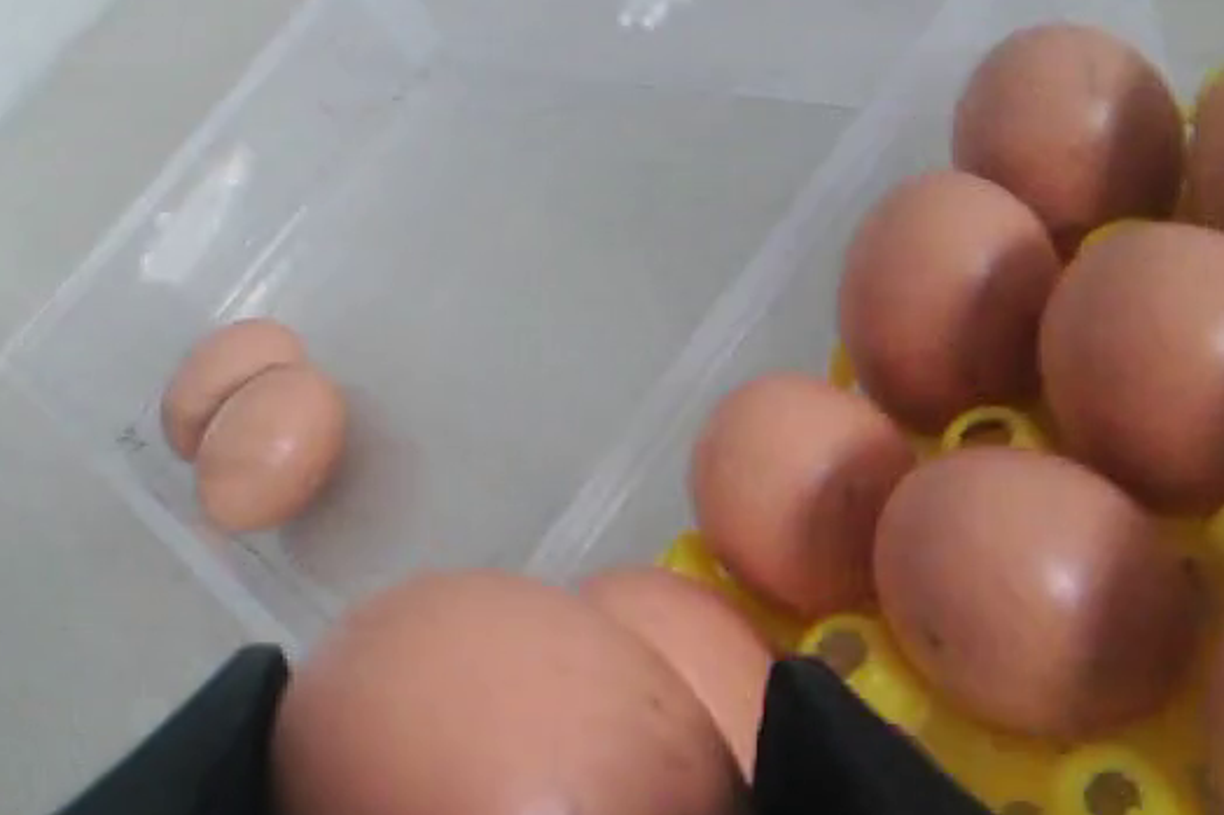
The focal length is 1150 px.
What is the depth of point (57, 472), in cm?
51.1
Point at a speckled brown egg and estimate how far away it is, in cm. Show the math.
Pixel: (1068, 117)
Edge pixels: (986, 59), (1171, 209)
Apparent size = √((1171 − 986)² + (209 − 59)²) = 238 px
Real size ≈ 4.8 cm
Distance = focal length × real size / apparent size = 1150 × 4.8 / 238 = 23.2 cm
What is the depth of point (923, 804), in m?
0.087
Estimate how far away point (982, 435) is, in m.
0.218
